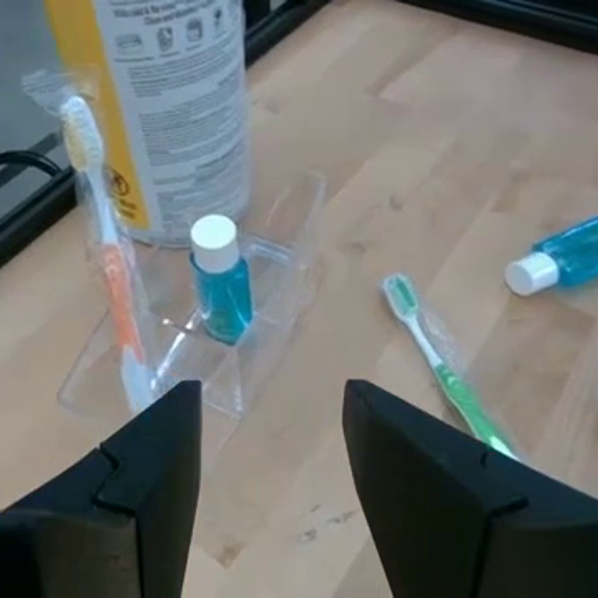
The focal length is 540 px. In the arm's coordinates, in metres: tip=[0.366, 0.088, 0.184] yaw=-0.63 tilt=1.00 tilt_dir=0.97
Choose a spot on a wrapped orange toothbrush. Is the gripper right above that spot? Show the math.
Wrapped orange toothbrush: at (110, 249)
Spot straight below the gripper: (258, 580)
Offset right in the picture ≈ -0.063 m
Offset up in the picture ≈ 0.117 m
Picture right, in the arm's axes = (cos(yaw), sin(yaw)) = (cos(-0.63), sin(-0.63)) = (0.808, -0.589)
Picture up, in the arm's axes = (-sin(yaw), cos(yaw)) = (0.589, 0.808)
Move = offset right × picture right + offset up × picture up = -0.063 × (0.808, -0.589) + 0.117 × (0.589, 0.808) = (0.018, 0.132) m
Target = tip + move = (0.366, 0.088) + (0.018, 0.132) = (0.384, 0.220) m
Length of the move = √(0.018² + 0.132²) = 0.133 m
Lined up (within 0.02 m)? 0.133 ≥ 0.02, so no
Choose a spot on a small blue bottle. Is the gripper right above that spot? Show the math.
Small blue bottle: at (220, 286)
Spot straight below the gripper: (258, 580)
Offset right in the picture ≈ -0.015 m
Offset up in the picture ≈ 0.130 m
Picture right, in the arm's axes = (cos(yaw), sin(yaw)) = (cos(-0.63), sin(-0.63)) = (0.808, -0.589)
Picture up, in the arm's axes = (-sin(yaw), cos(yaw)) = (0.589, 0.808)
Move = offset right × picture right + offset up × picture up = -0.015 × (0.808, -0.589) + 0.130 × (0.589, 0.808) = (0.064, 0.114) m
Target = tip + move = (0.366, 0.088) + (0.064, 0.114) = (0.430, 0.202) m
Length of the move = √(0.064² + 0.114²) = 0.131 m
Lined up (within 0.02 m)? 0.131 ≥ 0.02, so no
